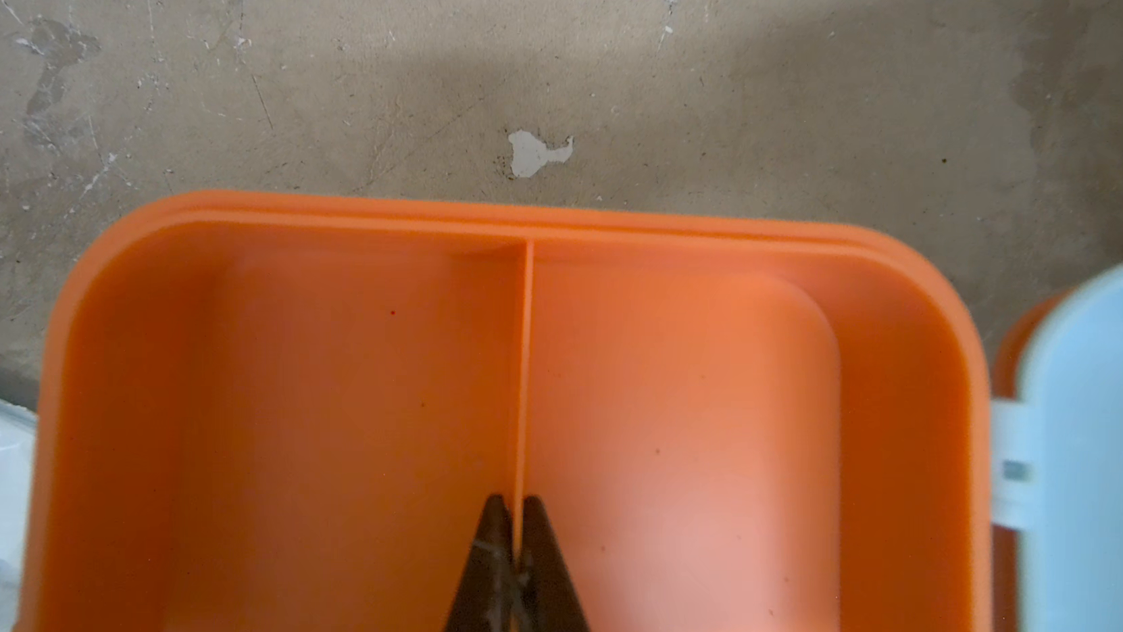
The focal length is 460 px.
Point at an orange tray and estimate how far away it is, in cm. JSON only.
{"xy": [323, 428], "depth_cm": 9.8}
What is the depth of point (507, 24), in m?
0.214
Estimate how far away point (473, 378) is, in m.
0.099
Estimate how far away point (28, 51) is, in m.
0.209
